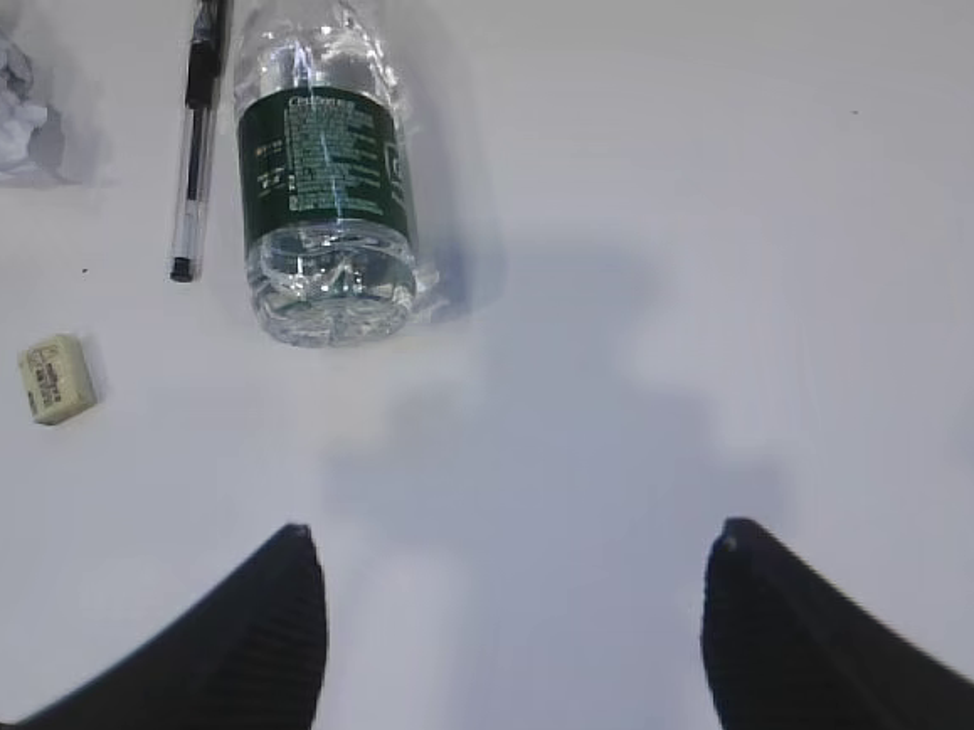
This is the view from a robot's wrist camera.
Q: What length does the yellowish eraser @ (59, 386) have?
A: 3.4cm
